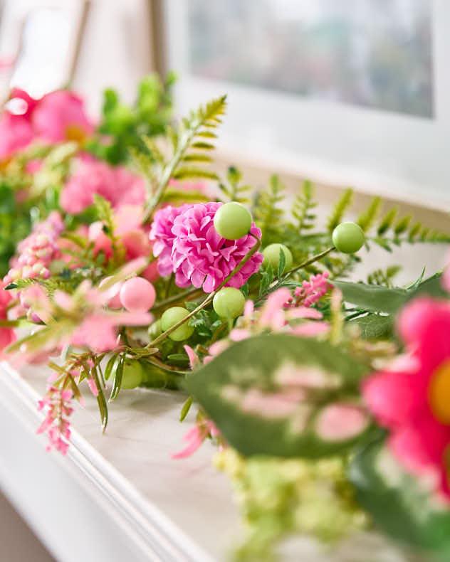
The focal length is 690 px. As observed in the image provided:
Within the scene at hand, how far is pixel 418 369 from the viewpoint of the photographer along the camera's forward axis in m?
0.25

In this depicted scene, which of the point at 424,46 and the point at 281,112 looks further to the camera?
the point at 281,112

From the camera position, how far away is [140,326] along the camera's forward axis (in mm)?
599

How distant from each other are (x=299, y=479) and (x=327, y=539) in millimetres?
25

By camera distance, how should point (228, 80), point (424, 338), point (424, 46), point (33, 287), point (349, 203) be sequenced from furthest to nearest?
1. point (228, 80)
2. point (424, 46)
3. point (349, 203)
4. point (33, 287)
5. point (424, 338)

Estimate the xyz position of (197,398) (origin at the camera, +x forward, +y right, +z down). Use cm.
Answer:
(29, -1, 5)

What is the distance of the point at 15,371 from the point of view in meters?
0.57

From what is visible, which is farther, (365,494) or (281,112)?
(281,112)

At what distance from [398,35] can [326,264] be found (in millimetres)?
316

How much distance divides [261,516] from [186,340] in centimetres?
21

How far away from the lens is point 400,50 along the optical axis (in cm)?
74

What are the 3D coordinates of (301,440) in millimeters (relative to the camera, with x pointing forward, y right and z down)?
(270, 30, 63)

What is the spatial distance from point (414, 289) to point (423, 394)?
0.15 meters

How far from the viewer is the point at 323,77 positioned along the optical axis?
33.8 inches

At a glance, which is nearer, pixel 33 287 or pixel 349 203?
pixel 33 287

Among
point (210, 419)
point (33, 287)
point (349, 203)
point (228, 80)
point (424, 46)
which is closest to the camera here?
point (210, 419)

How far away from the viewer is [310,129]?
0.88 m

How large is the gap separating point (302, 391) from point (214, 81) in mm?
841

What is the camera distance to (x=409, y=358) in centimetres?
28

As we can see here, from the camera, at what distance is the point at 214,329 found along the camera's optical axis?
0.44m

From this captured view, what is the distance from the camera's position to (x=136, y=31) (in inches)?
44.4

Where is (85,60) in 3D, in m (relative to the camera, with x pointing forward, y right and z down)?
(1.26, -0.25, -0.40)

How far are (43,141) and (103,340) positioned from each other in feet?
2.03
